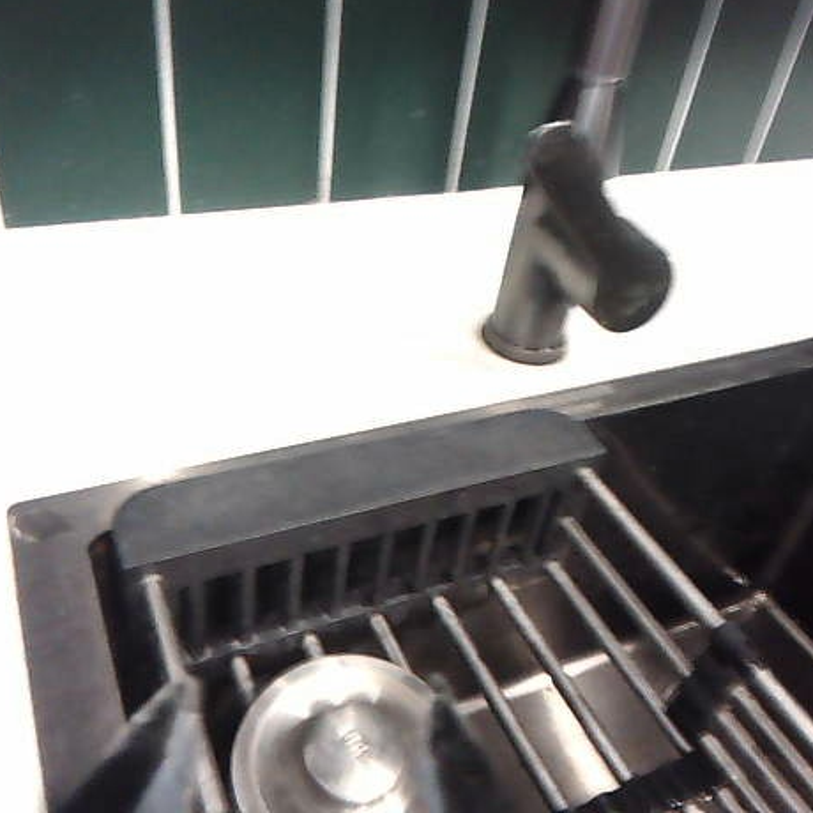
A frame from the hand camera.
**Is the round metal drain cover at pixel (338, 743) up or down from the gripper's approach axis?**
down

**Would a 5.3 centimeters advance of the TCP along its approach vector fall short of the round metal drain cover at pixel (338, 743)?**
yes

